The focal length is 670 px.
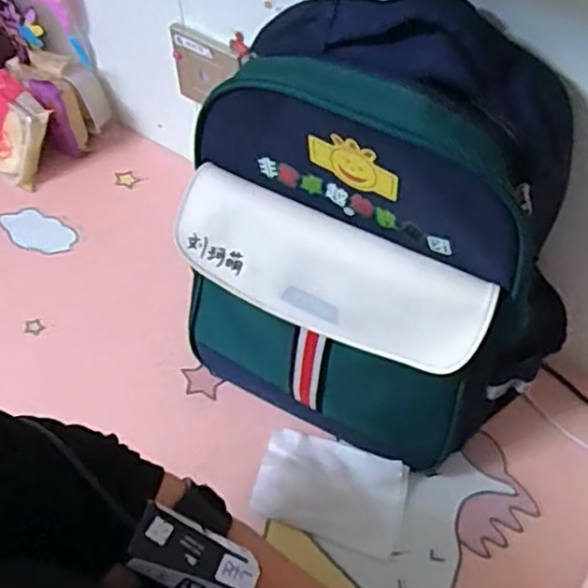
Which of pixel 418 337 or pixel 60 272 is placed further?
pixel 60 272

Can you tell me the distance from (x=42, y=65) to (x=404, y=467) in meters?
0.62

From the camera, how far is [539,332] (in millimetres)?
515

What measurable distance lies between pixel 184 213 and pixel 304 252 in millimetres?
98

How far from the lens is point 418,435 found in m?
0.56

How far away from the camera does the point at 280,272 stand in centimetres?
49.9

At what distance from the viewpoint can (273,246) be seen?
0.50m

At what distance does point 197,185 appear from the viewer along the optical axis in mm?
514

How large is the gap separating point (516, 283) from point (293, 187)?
175 millimetres

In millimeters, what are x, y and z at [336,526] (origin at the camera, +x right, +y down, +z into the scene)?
(36, 197, 579)

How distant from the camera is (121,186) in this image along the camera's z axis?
32.01 inches

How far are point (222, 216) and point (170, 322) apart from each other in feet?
0.73

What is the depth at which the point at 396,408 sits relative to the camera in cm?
55.0

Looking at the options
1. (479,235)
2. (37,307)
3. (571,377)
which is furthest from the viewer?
(37,307)

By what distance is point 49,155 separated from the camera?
80.1 cm

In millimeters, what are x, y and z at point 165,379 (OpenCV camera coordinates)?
(-126, 83, 664)

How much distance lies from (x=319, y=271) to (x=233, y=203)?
87mm

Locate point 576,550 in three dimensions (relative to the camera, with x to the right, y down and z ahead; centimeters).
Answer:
(23.7, 21.4, 57.2)

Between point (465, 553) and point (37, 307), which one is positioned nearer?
point (465, 553)

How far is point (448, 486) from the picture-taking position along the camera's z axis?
1.965 feet

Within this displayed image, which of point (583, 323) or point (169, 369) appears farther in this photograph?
point (169, 369)

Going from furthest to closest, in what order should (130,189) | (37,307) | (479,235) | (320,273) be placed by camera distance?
(130,189)
(37,307)
(320,273)
(479,235)

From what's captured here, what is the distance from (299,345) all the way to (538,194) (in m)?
0.21
